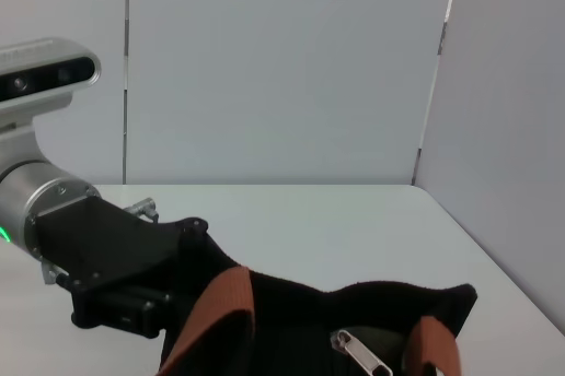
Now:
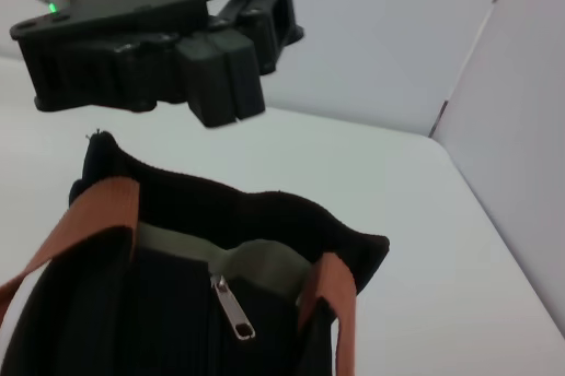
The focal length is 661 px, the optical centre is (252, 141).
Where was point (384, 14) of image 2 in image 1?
[345, 82]
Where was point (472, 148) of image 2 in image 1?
[451, 186]
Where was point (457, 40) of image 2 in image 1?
[415, 93]
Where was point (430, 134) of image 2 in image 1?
[413, 182]
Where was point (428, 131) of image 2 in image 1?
[410, 178]
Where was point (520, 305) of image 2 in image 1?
[523, 319]
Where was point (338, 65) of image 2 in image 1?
[314, 134]
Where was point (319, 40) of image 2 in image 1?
[291, 116]
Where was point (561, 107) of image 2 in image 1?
[516, 133]
